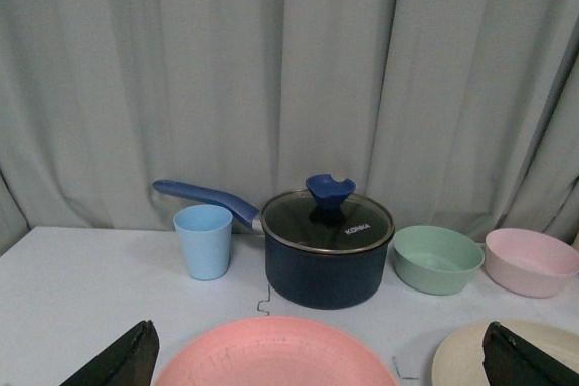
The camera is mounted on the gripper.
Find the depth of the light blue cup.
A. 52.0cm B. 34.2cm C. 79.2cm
A.
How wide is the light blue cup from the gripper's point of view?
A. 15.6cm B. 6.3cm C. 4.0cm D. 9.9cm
B.
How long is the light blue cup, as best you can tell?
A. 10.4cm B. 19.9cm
A.
